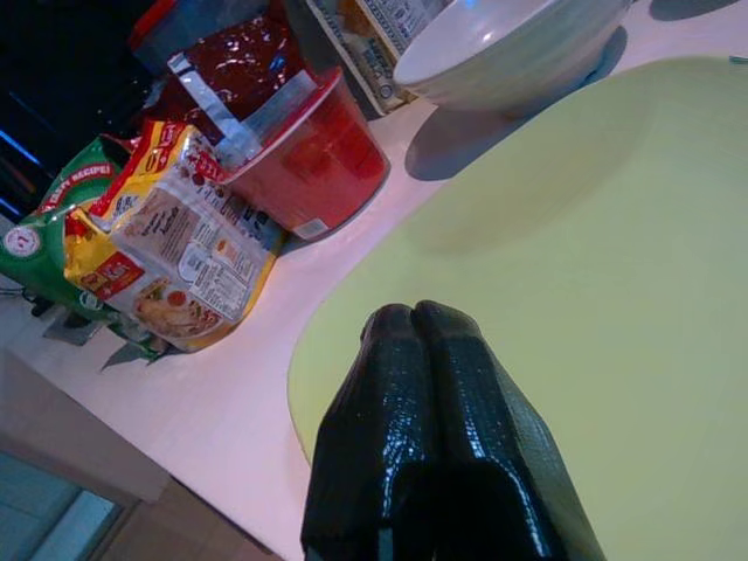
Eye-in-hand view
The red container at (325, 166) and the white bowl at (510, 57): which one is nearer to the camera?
the white bowl
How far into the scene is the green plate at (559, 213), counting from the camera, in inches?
8.6 in
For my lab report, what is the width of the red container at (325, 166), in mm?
108 mm
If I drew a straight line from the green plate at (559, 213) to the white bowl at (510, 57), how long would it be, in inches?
3.5 in
